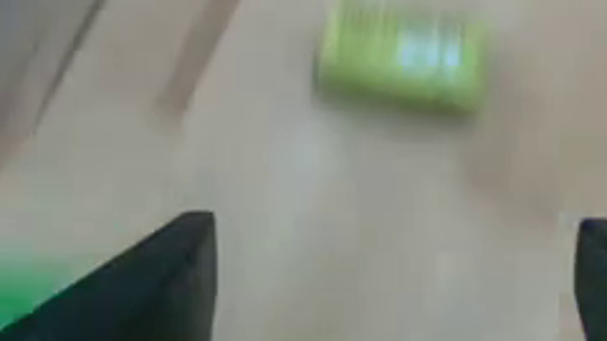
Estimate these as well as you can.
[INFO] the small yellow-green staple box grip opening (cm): 3.1
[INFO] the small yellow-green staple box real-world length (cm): 5.1
